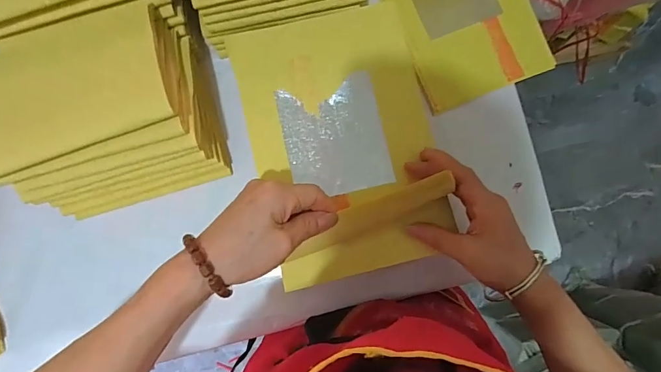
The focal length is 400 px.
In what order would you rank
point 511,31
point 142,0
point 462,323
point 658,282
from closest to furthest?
point 142,0, point 462,323, point 511,31, point 658,282

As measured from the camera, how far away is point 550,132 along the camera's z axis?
1.365 metres

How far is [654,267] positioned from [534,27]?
4.188 ft

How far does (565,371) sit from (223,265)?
0.272 metres

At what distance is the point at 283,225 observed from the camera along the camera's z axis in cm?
28.7

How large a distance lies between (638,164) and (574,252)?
1.386ft

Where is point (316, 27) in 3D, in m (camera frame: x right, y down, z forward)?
(-0.012, -0.141, 0.358)

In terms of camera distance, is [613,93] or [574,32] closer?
[574,32]

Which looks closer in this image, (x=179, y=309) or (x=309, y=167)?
(x=179, y=309)

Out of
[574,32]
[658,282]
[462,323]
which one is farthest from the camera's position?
[658,282]

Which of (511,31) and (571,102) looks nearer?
(511,31)

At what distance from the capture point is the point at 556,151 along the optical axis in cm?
137.3

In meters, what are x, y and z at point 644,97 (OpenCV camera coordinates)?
(1.114, -0.312, 1.383)

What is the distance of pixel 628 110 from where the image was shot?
1.376 meters

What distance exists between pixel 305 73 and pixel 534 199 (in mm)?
273

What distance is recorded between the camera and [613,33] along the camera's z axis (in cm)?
125.3

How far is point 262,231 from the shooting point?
0.870 ft

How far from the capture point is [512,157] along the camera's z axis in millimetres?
423

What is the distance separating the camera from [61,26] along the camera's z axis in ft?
1.103

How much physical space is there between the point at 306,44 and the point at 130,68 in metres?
0.148

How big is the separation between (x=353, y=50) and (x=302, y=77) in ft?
0.171

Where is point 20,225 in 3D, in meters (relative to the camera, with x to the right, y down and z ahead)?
(-0.316, 0.041, 0.414)

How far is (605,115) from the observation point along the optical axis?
1378 mm
